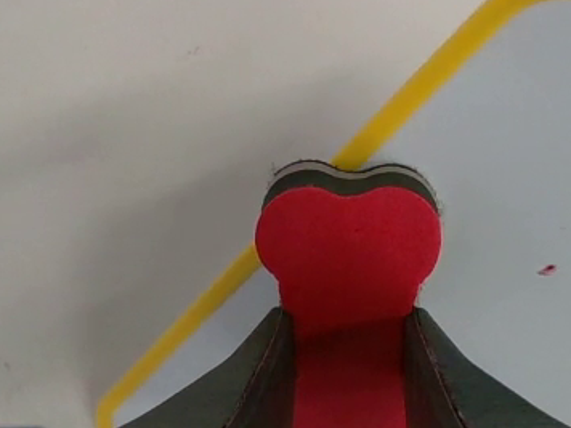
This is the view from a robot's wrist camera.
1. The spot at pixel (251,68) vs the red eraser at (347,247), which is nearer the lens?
The red eraser at (347,247)
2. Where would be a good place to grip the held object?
Across its narrower middle, below the lobes.
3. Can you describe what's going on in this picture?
A red object with a rounded, two-lobed end and a dark layer underneath is held between two dark gripper fingers at the bottom of the view. It is over a pale surface crossed by a diagonal yellow line. A small red mark is visible on the right.
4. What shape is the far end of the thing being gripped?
It has two rounded lobes with a shallow dip between them, a bit like the end of a cartoon bone.
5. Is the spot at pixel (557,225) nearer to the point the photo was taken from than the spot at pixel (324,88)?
Yes
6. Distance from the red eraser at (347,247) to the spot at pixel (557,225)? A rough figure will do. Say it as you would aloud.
Forty-nine millimetres
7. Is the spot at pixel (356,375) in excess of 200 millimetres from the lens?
No
